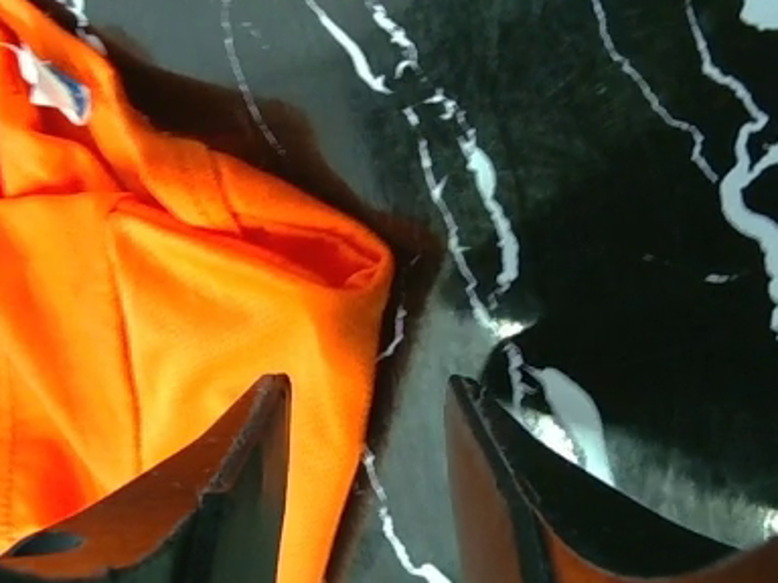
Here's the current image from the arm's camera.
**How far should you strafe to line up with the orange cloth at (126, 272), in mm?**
left 59

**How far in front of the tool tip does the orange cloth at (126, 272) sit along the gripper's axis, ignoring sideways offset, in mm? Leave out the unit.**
46

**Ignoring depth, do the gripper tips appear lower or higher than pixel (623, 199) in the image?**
lower

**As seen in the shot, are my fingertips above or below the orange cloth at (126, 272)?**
below

